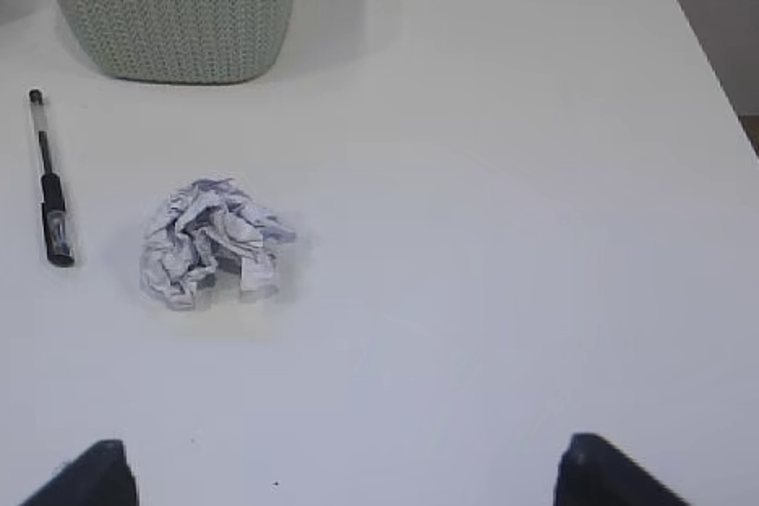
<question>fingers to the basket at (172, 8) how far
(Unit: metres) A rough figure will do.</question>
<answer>approx. 0.41 m</answer>
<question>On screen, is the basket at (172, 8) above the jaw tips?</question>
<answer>yes</answer>
